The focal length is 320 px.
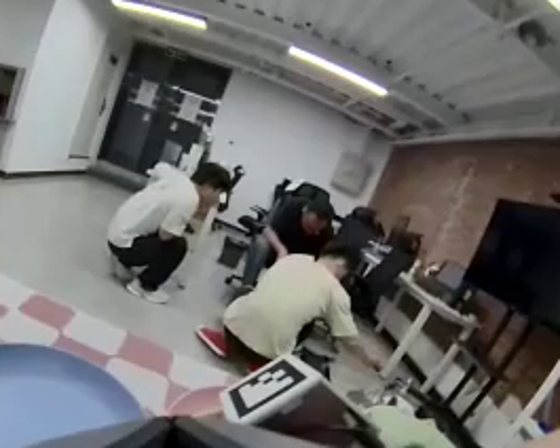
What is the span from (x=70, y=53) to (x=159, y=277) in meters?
3.403

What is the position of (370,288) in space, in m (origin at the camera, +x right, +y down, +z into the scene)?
(0.795, 0.536, 2.831)

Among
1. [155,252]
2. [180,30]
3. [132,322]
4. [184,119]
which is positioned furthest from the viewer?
[184,119]

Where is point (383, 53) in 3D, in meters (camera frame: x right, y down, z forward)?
(1.259, -1.923, 3.666)

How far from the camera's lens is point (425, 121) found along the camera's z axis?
4.719 m

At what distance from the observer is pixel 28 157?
3052 millimetres

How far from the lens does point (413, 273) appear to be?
11.701 feet

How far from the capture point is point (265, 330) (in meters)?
1.562

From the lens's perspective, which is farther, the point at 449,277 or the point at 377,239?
the point at 377,239

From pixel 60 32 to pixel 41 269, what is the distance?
3054 mm

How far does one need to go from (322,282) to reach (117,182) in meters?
4.277

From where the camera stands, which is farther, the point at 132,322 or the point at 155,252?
the point at 155,252

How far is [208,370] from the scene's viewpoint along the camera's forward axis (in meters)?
0.474

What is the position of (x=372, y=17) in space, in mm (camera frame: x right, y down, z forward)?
(1005, -1987, 3042)

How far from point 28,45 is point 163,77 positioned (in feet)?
7.412

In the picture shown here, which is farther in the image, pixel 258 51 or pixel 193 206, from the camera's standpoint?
pixel 258 51

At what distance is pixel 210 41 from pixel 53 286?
416.6 cm

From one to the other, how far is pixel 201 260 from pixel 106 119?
3230 millimetres

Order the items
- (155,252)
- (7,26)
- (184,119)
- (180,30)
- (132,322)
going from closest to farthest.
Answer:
(132,322)
(155,252)
(7,26)
(180,30)
(184,119)

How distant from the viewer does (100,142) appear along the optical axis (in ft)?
15.366

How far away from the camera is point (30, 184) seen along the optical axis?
294.9 centimetres

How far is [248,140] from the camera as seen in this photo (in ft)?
16.290

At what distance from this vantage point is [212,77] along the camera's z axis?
4.765 m
